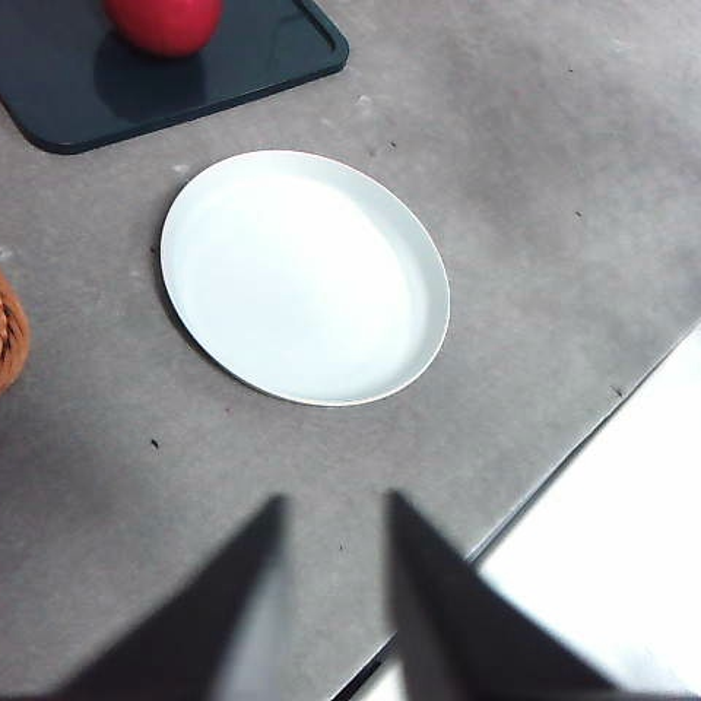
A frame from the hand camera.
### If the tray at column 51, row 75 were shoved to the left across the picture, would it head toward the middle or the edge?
the edge

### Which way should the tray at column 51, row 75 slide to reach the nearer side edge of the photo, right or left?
left

